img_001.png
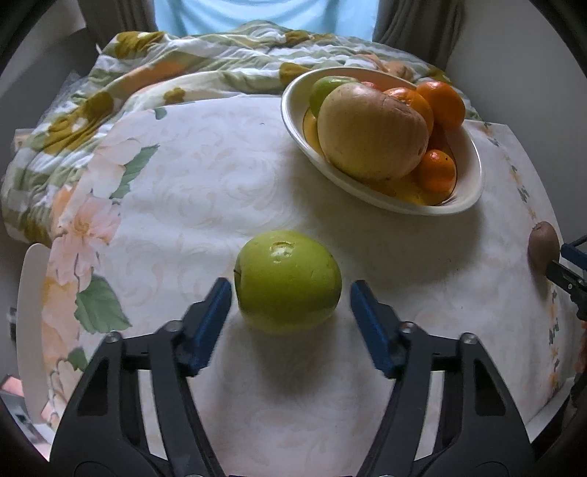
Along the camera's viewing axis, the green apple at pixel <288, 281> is 8.9 cm out.
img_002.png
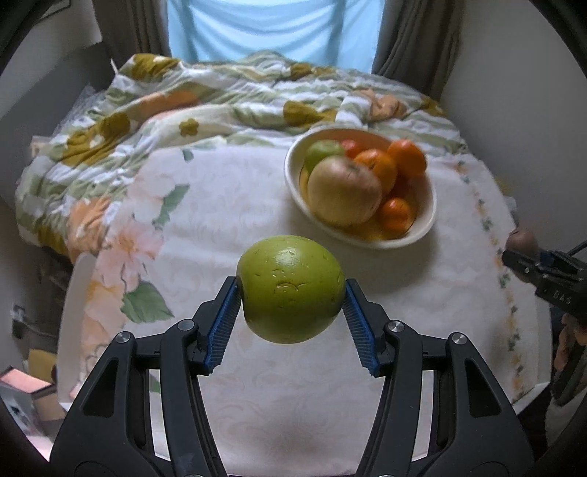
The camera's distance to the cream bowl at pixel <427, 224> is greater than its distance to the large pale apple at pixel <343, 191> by 3.7 cm.
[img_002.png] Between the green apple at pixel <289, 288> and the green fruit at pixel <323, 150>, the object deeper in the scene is the green fruit.
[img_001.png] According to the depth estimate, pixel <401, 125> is 10.1 cm from the camera.
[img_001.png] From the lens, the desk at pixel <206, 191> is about 16.5 cm away.
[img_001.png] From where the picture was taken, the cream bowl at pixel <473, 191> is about 13.7 cm away.
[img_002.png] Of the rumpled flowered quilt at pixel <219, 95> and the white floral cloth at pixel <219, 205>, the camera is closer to the white floral cloth.
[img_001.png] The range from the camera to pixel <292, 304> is 8.8 cm.
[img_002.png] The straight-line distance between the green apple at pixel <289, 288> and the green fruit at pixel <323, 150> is 19.7 cm.
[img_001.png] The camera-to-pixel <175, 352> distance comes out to 6.2 cm.
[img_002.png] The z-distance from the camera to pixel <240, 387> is 15.9 cm.
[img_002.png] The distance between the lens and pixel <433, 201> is 24.3 cm.
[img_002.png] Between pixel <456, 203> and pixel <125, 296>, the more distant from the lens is pixel <456, 203>.
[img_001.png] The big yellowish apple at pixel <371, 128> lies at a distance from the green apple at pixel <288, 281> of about 8.5 cm.
